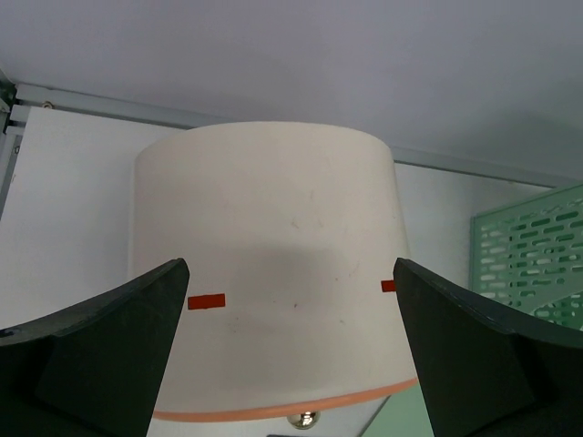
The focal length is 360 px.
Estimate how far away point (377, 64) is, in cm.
37.4
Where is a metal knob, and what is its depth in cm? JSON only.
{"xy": [308, 422], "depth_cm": 21.6}
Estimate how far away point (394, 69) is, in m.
0.380
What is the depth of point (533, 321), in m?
0.082
